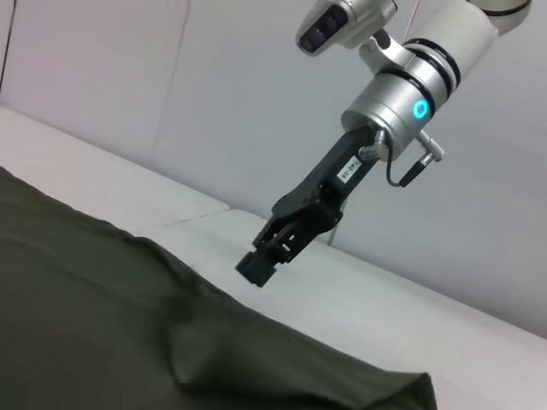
Operator: what is distance of the surface at (521, 387) to the camera
a. 266 mm b. 566 mm
Robot: b
Operator: How much distance separates the camera from the surface at (74, 203)?
a. 454 mm b. 1536 mm c. 1023 mm d. 682 mm
Robot: d
Operator: Which one is deeper in the image, the surface at (38, 125) or the surface at (369, 222)?
a. the surface at (38, 125) b. the surface at (369, 222)
Robot: a
Operator: Camera-to-surface at (222, 61) range?
a. 880 mm b. 447 mm c. 1732 mm
Robot: a
Operator: Tell me how far into the scene the surface at (285, 62) sits, measured from the camera.
a. 472 mm b. 840 mm c. 266 mm
Robot: b
Operator: What's the depth of the surface at (343, 96) in this frame?
a. 469 mm b. 816 mm
Robot: b
Operator: What's the as-the-crow-flies distance from the surface at (343, 96) to the surface at (521, 387)?
a. 930 mm b. 662 mm c. 471 mm
Robot: c
